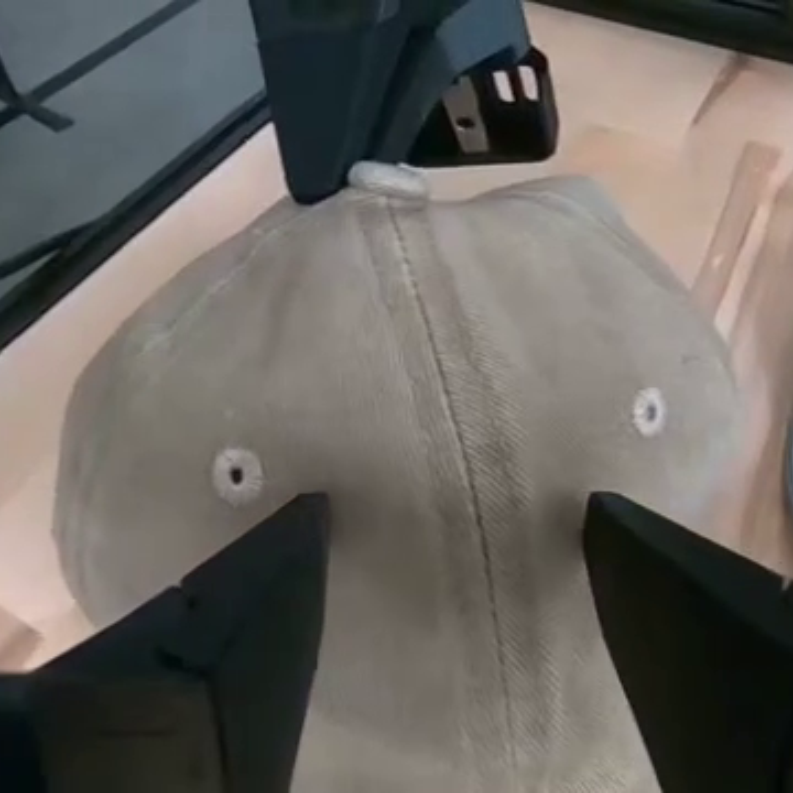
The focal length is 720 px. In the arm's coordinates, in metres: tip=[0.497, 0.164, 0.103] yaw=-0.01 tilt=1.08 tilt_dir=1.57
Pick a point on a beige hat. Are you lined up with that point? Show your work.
Beige hat: at (428, 360)
Spot straight below the gripper: (470, 520)
Error right in the picture ≈ -0.006 m
Error up in the picture ≈ 0.018 m
Picture right, in the arm's axes = (cos(yaw), sin(yaw)) = (cos(-0.01), sin(-0.01)) = (1.000, -0.010)
Picture up, in the arm's axes = (-sin(yaw), cos(yaw)) = (0.010, 1.000)
Move = error right × picture right + error up × picture up = -0.006 × (1.000, -0.010) + 0.018 × (0.010, 1.000) = (-0.006, 0.018) m
Target = tip + move = (0.497, 0.164) + (-0.006, 0.018) = (0.491, 0.182) m
Length of the move = √((-0.006)² + 0.018²) = 0.019 m
Lined up (within 0.02 m)? 0.019 < 0.02, so yes
